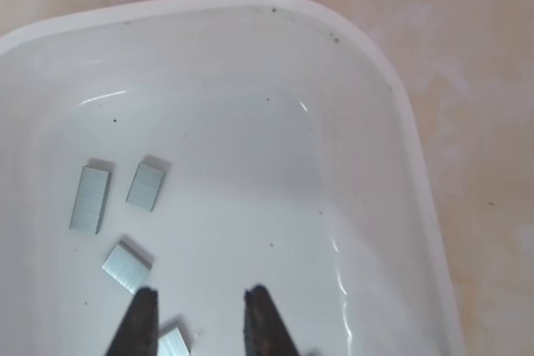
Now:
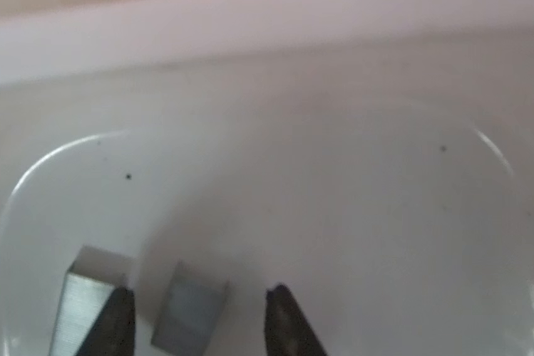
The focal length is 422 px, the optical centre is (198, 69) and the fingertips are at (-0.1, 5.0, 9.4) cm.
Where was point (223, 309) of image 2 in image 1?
[163, 183]
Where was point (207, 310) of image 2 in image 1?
[154, 182]
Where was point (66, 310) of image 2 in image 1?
[83, 187]
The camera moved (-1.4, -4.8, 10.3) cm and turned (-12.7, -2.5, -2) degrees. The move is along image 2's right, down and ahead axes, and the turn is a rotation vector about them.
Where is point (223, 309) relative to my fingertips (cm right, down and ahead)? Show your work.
Same point in image 1: (163, 183)
Lens distortion: small
Without the rotation = (163, 183) rotated by (12.7, 2.5, 2) degrees = (180, 86)
Disparity in y = 86 − 309 = -223 px
Pixels from centre = 86 − 69 = 17 px
Depth = (focal length × move down − pixels from centre × move ahead) / disparity = (422 × (-4.8) − 17 × 10.3) / (-223) = (-2025.6 − 175.1) / (-223) = -2200.7 / (-223) = 9.9 cm
Right of the camera ≈ 0.6 cm
Down from the camera ≈ 5.2 cm
Offset = (right, down, depth) − fingertips = (0.6, 5.2, 9.9) − (-0.1, 5.0, 9.4) = (0.7, 0.2, 0.5) cm
If I closed now, would that point be between the fingertips? yes
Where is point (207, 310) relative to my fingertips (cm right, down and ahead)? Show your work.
Same point in image 1: (154, 182)
Lens distortion: small
Without the rotation = (154, 182) rotated by (12.7, 2.5, 2) degrees = (172, 84)
Disparity in y = 84 − 310 = -226 px
Pixels from centre = 84 − 69 = 15 px
Depth = (focal length × move down − pixels from centre × move ahead) / disparity = (422 × (-4.8) − 15 × 10.3) / (-226) = (-2025.6 − 154.5) / (-226) = -2180.1 / (-226) = 9.6 cm
Right of the camera ≈ 0.2 cm
Down from the camera ≈ 5.2 cm
Offset = (right, down, depth) − fingertips = (0.2, 5.2, 9.6) − (-0.1, 5.0, 9.4) = (0.3, 0.2, 0.2) cm
If I closed now, would that point be between the fingertips? yes
